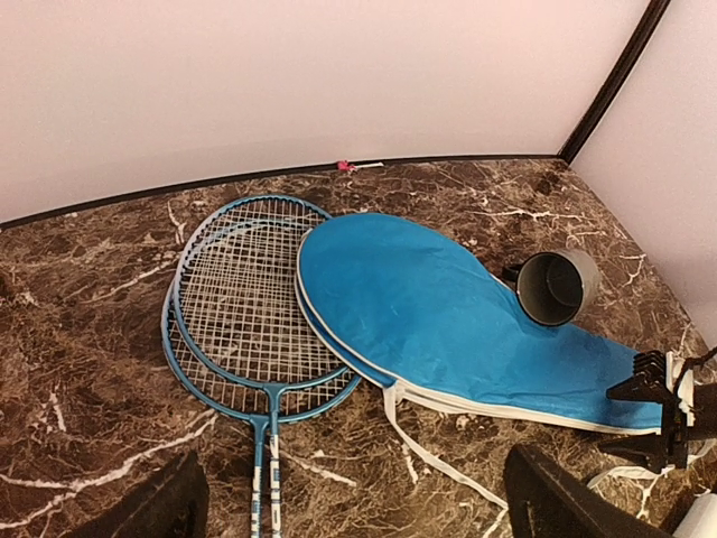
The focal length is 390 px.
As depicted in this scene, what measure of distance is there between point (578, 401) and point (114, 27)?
62.7 centimetres

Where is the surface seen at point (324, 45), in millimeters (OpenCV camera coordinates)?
(-29, -270, 409)

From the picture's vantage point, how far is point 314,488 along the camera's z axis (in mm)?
282

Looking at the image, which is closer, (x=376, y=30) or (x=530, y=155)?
(x=376, y=30)

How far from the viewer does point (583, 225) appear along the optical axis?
625 millimetres

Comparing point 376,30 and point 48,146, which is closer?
point 48,146

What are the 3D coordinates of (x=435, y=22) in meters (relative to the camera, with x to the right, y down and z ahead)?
(0.116, -0.332, 0.435)

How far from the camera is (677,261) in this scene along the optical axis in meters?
0.628

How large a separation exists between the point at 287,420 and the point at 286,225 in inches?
8.95

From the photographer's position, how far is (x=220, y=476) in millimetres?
270

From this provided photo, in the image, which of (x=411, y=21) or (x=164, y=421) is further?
(x=411, y=21)

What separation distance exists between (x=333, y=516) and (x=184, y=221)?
0.348m

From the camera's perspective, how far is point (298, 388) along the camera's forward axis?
1.037 ft

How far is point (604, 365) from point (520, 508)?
428 mm

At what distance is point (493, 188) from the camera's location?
1.998 feet

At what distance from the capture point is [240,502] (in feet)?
0.854

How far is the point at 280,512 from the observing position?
0.263 m
